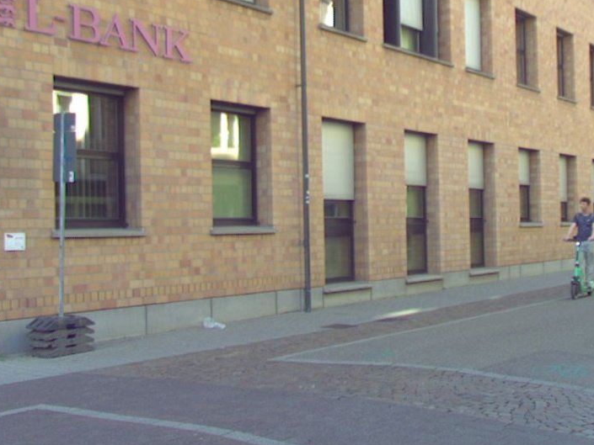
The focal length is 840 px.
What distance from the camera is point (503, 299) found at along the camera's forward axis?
17824 mm

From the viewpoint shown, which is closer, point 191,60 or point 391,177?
point 191,60

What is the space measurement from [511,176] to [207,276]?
464 inches

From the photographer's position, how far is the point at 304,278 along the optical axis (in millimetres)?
15225

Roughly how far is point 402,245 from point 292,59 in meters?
4.94

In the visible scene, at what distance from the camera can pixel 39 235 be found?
10862 mm

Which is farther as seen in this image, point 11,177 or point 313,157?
point 313,157

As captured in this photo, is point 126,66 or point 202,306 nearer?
point 126,66

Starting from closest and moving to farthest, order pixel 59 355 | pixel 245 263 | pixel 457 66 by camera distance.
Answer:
pixel 59 355
pixel 245 263
pixel 457 66

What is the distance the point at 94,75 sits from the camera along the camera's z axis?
1161 cm

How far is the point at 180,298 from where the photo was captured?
42.2 ft

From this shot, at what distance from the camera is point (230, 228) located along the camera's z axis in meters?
14.3

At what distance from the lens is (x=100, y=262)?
11.6m

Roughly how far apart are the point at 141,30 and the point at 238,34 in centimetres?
220

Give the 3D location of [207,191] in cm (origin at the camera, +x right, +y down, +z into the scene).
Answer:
(-141, -48, 1330)

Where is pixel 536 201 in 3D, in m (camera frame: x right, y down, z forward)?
(6.86, -0.59, 24.15)

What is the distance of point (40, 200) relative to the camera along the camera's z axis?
1086cm

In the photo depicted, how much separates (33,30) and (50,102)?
2.97 feet

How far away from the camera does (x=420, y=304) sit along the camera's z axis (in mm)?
16817

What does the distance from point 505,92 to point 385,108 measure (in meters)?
6.09

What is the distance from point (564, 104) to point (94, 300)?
1844 centimetres

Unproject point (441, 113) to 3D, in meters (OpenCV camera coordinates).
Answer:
(3.35, -2.44, 19.43)

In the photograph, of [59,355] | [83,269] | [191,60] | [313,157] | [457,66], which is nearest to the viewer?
[59,355]
